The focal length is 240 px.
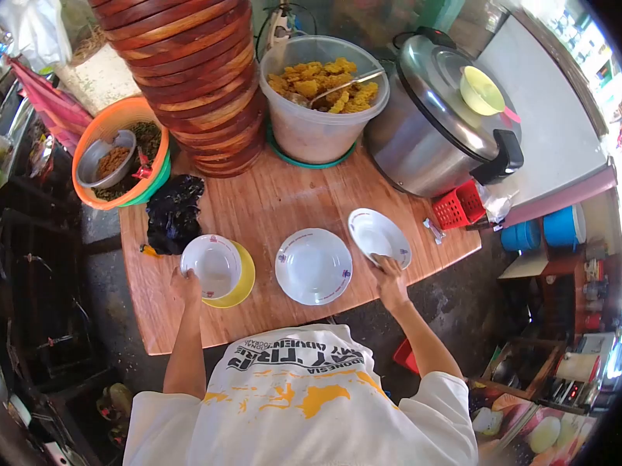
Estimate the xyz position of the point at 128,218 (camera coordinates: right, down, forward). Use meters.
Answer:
(-0.577, -0.042, 0.599)

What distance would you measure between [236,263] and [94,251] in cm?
165.2

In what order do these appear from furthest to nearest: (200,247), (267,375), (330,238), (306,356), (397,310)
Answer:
(330,238)
(200,247)
(397,310)
(306,356)
(267,375)

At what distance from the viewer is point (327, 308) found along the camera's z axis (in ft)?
2.10

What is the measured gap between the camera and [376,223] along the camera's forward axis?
0.64 meters

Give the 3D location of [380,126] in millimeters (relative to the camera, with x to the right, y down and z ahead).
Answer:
(196, -290, 593)

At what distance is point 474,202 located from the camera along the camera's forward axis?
0.65 meters

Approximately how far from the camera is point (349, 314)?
1.38 m

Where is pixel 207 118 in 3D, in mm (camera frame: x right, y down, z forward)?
(-190, -216, 381)

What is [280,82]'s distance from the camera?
0.51 m

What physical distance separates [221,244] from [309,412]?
469mm

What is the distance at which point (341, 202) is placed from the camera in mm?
693

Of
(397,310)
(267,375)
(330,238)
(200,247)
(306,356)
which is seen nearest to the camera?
(267,375)

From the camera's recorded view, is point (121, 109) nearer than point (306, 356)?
No

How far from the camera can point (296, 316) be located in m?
0.62

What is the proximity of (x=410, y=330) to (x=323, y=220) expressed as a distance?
1.240ft

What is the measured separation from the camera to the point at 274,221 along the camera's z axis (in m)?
0.66

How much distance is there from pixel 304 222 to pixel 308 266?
0.13 meters

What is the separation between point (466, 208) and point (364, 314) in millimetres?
949

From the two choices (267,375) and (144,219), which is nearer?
(267,375)

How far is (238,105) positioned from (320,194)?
0.36 m

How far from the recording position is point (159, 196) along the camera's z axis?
1.857 feet

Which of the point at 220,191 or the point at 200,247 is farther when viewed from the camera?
the point at 220,191
